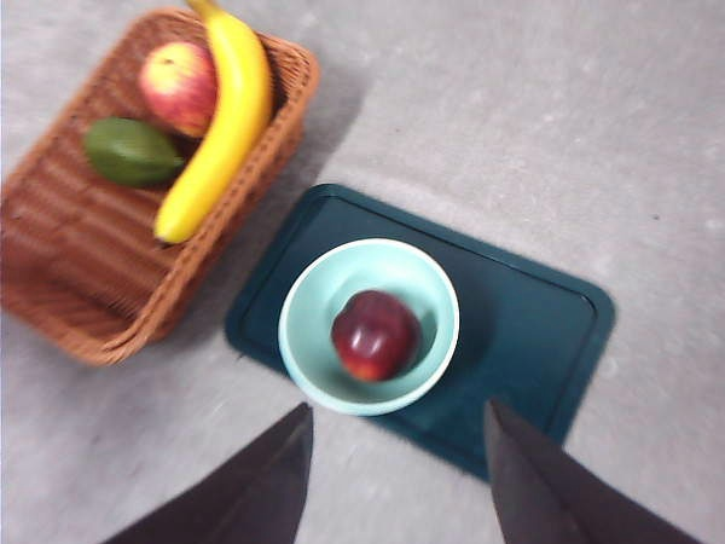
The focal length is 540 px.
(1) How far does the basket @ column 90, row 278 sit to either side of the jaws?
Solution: 25.6 cm left.
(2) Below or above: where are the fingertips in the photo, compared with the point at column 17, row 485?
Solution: Above.
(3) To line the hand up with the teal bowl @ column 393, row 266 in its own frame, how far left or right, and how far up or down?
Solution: 0.3 cm left, then 5.7 cm down.
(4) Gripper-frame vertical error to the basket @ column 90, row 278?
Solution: 8.6 cm down.
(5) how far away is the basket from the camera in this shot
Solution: Around 45.8 cm.
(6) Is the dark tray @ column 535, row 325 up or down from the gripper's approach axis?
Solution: Down.
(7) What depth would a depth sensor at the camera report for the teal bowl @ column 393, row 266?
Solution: Around 39.9 cm.
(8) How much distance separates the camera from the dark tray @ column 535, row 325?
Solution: Around 40.1 cm.
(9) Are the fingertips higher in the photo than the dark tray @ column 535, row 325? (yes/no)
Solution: No.
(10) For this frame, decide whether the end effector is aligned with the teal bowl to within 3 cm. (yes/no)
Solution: No.
